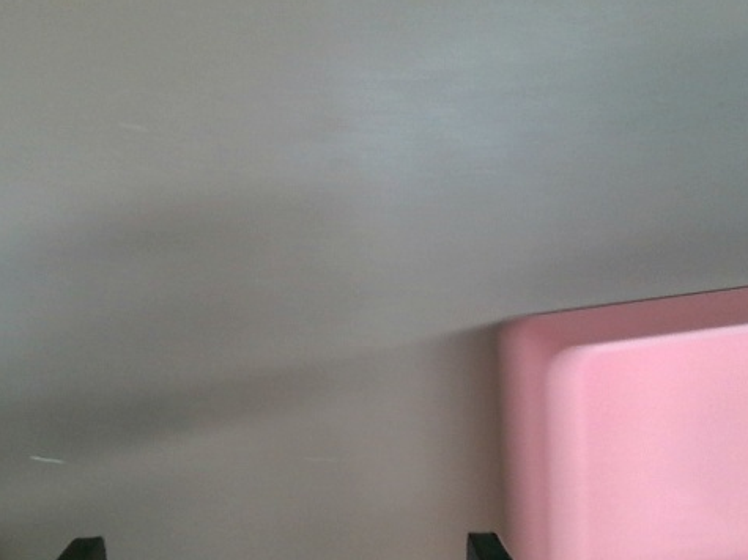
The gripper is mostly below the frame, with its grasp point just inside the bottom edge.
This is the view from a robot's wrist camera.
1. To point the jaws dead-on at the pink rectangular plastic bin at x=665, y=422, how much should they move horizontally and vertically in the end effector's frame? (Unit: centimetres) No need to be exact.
right by 24cm, down by 3cm
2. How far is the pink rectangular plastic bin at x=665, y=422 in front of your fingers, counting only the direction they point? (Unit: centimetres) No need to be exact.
23cm
